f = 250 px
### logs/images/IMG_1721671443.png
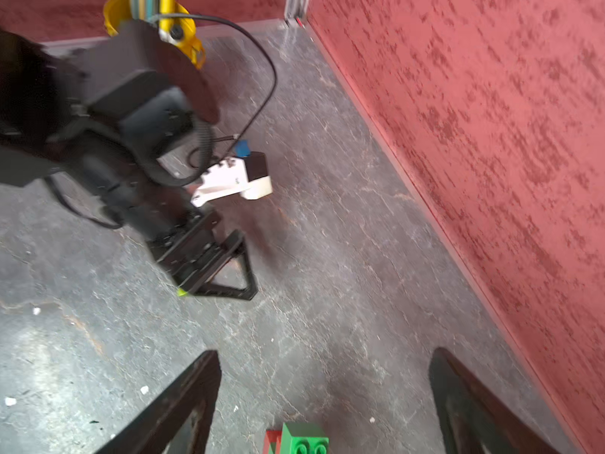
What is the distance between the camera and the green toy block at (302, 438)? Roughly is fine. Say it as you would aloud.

Two hundred nine millimetres.

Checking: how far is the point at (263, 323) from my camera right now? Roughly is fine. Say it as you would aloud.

Three hundred fifty-five millimetres.

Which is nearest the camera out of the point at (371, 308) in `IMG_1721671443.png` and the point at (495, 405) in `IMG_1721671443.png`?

The point at (495, 405) in `IMG_1721671443.png`.

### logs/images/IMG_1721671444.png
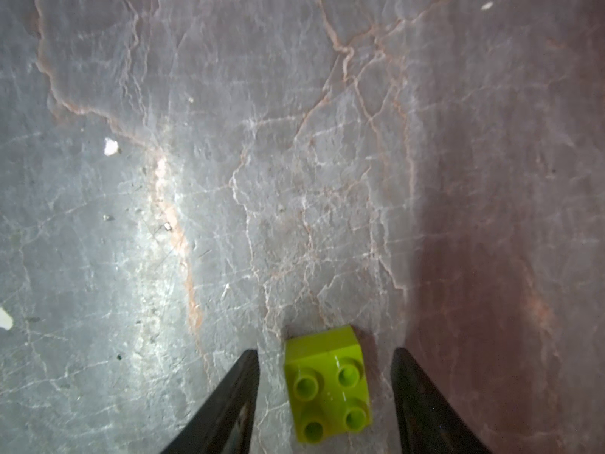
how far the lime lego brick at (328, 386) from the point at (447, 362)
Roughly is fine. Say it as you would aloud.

Sixty-six millimetres.

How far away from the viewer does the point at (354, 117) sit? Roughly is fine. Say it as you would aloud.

One hundred fifteen millimetres.

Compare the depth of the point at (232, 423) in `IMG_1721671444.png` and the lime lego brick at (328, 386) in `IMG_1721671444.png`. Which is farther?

The lime lego brick at (328, 386) in `IMG_1721671444.png`.

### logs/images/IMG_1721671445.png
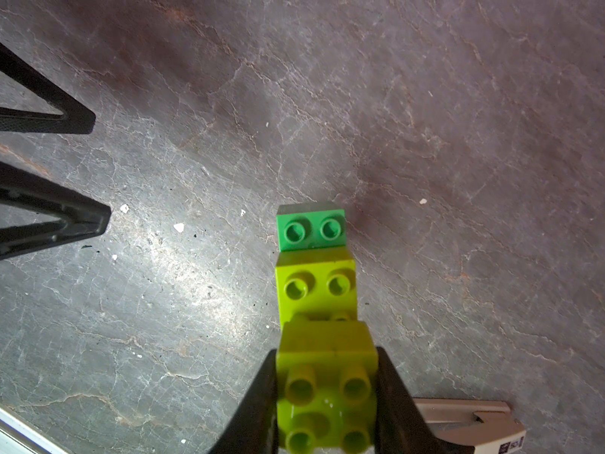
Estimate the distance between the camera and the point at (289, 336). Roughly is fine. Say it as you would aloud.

Eighty-eight millimetres.

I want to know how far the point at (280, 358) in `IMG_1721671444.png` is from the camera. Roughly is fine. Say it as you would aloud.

One hundred twenty millimetres.

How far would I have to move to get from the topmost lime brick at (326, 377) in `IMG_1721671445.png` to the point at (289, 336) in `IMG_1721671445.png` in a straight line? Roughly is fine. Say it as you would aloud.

Seventeen millimetres.

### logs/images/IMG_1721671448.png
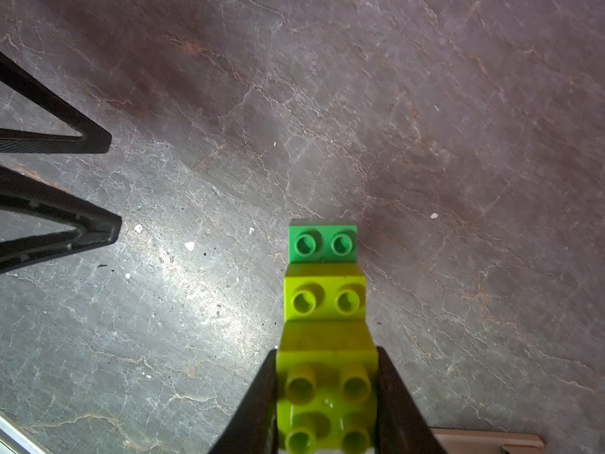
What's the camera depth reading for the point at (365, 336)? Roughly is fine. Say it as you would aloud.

Eighty-eight millimetres.

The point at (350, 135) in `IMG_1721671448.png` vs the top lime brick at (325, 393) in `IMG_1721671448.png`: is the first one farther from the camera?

Yes.

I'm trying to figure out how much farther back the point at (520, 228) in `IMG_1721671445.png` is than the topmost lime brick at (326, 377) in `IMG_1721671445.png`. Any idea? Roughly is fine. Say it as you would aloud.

One hundred eighty-five millimetres.

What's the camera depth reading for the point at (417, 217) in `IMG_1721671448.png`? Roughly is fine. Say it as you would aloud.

Two hundred forty-nine millimetres.

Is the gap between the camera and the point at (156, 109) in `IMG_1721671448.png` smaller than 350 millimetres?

Yes.

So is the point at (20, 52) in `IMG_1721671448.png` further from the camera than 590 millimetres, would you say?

No.

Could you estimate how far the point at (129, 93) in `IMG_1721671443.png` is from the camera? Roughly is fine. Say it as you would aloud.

One hundred sixty-seven millimetres.

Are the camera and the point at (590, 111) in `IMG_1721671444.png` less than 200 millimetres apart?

Yes.

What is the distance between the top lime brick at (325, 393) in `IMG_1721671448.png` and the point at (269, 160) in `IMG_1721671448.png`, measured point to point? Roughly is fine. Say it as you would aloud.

One hundred ninety-nine millimetres.

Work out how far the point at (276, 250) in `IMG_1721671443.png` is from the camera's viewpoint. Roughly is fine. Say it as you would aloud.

Three hundred ninety-one millimetres.

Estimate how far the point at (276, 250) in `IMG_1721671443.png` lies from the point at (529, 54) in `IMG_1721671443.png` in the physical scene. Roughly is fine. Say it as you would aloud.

Four hundred millimetres.

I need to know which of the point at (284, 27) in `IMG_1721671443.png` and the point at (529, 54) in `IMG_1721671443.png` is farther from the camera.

The point at (284, 27) in `IMG_1721671443.png`.

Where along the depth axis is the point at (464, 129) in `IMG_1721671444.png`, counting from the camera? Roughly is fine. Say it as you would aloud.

One hundred seventeen millimetres.

